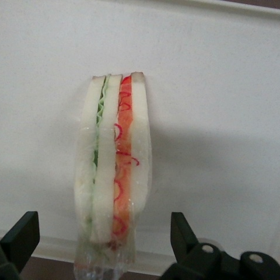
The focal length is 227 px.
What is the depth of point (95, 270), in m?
0.131
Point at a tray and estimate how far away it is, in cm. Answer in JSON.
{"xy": [226, 87], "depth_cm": 20.3}
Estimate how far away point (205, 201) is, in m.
0.231
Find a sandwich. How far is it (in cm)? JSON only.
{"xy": [112, 163], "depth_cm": 15.0}
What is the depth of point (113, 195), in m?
0.138
